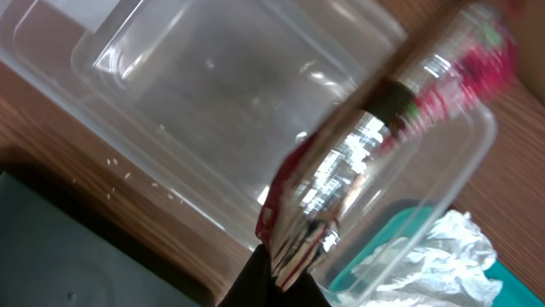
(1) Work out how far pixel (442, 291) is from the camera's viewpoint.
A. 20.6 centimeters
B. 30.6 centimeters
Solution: B. 30.6 centimeters
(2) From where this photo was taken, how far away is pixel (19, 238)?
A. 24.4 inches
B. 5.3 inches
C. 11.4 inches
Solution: C. 11.4 inches
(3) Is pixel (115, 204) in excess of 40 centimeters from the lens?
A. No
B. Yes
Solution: A. No
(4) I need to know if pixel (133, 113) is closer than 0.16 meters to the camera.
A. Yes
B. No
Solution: B. No
